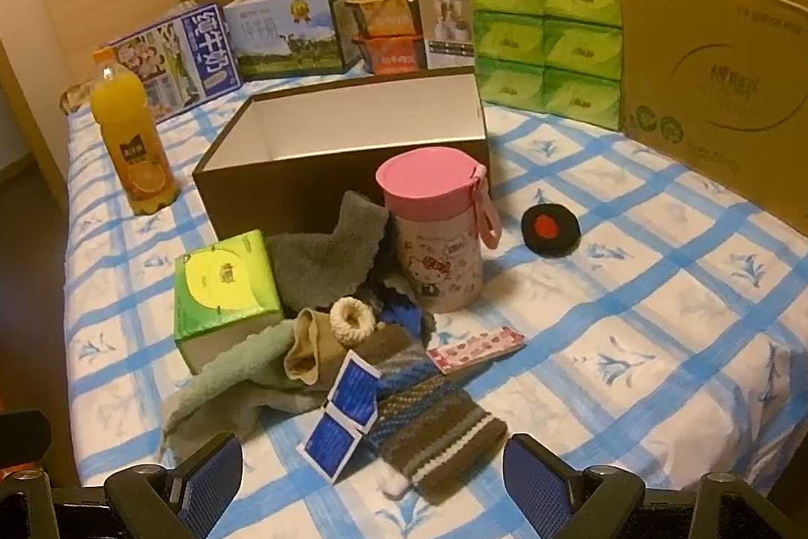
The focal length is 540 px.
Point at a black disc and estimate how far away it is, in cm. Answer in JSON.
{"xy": [552, 230], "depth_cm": 57.5}
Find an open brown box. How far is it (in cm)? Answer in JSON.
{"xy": [295, 189], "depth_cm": 59.6}
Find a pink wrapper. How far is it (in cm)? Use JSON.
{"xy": [476, 350], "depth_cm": 46.8}
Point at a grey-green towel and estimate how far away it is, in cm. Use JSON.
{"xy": [223, 392], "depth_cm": 43.7}
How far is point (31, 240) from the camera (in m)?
1.99
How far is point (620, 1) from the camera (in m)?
0.60
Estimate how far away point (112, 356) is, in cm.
56.7
